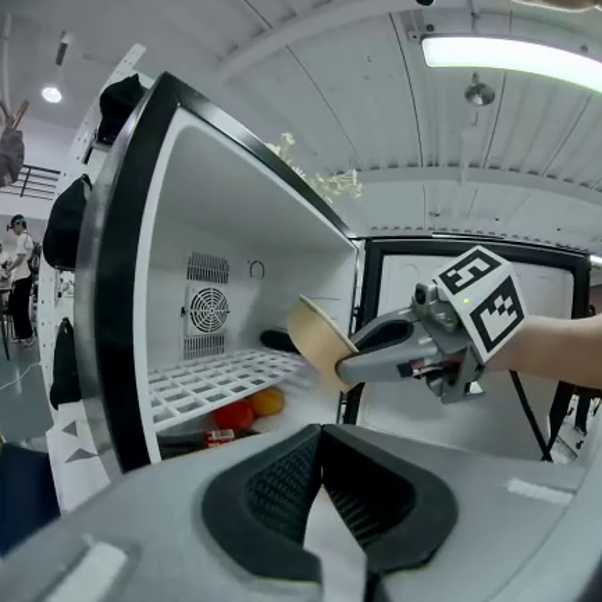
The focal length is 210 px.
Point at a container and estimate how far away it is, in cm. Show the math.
Position in the image: (319, 345)
Endpoints: (306, 359), (339, 330)
Size in pixels = √((339 − 306)² + (359 − 330)²) = 44 px
Real size ≈ 4.6 cm
Distance from the camera = focal length × real size ÷ size in pixels = 210 × 4.6 ÷ 44 = 22.0 cm
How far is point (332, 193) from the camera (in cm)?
30.8
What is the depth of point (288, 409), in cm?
50.5
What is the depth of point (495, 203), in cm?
228.9
